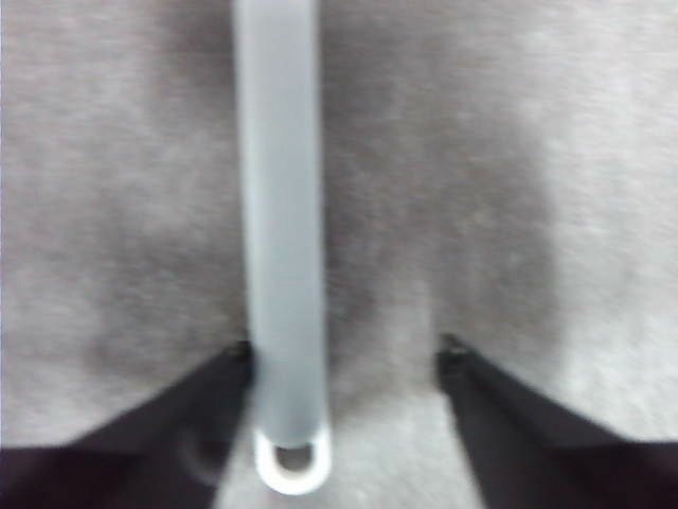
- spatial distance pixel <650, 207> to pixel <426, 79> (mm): 77
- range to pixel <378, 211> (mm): 137
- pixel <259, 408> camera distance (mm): 125
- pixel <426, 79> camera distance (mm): 139
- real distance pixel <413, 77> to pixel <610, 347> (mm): 97
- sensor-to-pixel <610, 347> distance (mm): 142
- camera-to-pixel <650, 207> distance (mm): 144
